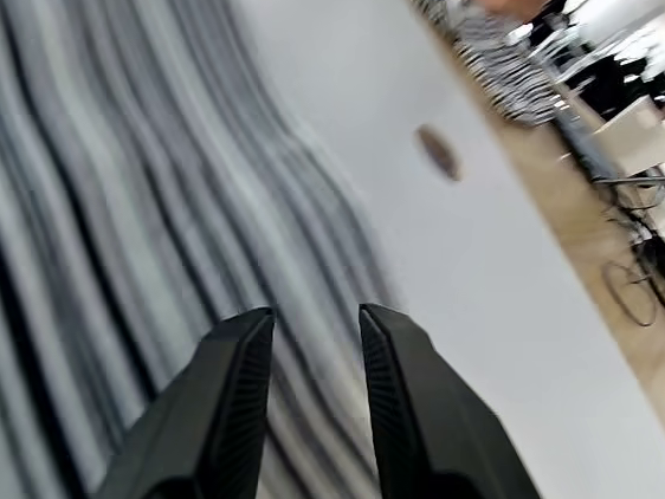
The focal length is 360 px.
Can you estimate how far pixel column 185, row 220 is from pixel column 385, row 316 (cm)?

approximately 7.5 centimetres

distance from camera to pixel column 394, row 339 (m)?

approximately 0.074 metres

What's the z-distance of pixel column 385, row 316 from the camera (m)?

approximately 0.086 metres

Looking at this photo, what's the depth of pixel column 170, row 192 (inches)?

approximately 4.8 inches

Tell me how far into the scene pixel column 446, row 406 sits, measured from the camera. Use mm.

approximately 60 millimetres

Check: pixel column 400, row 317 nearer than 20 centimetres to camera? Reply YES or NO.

YES

